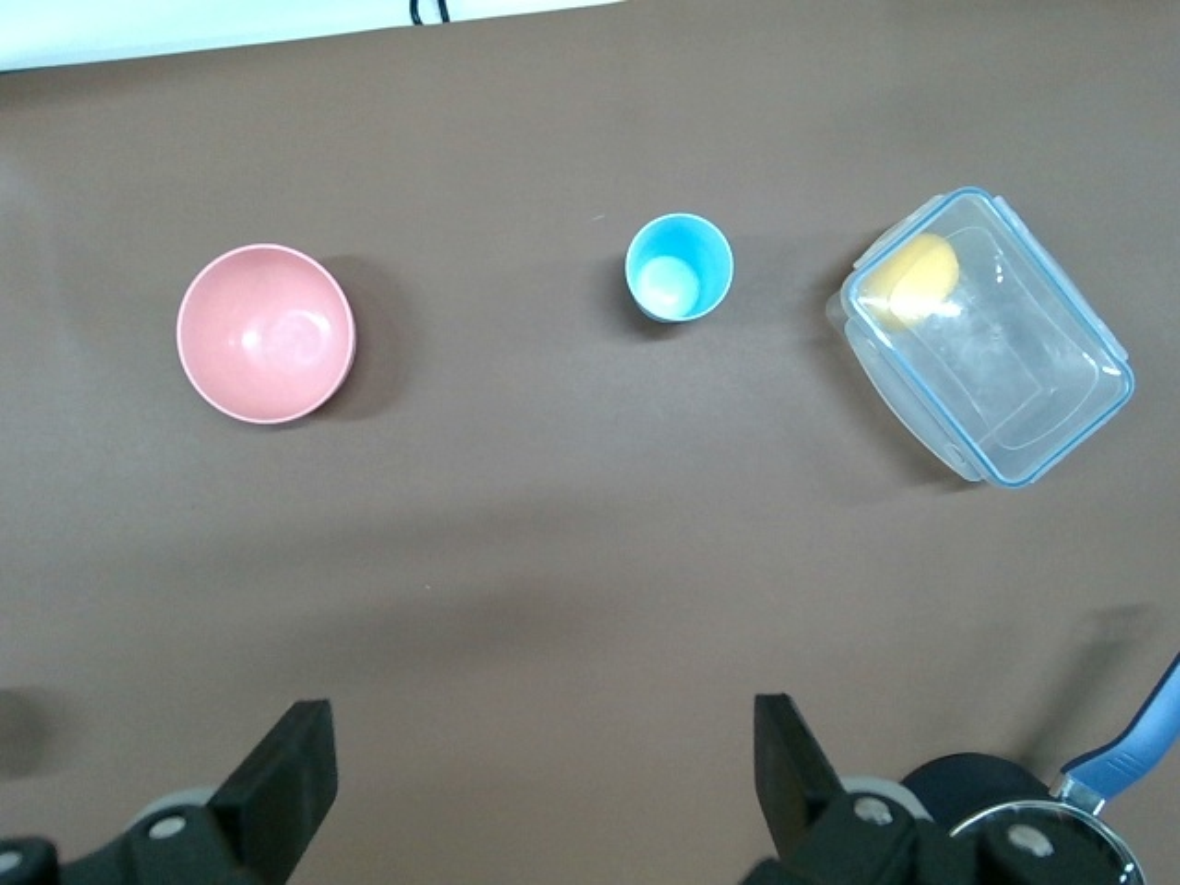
Q1. Could you tell me whether the pink bowl at pixel <264, 323> would fit into a gap 8 in wide?
A1. Yes.

Q2. How far off is the pink bowl at pixel <264, 323> from whoever took this picture?
A2. Somewhere near 22.5 in.

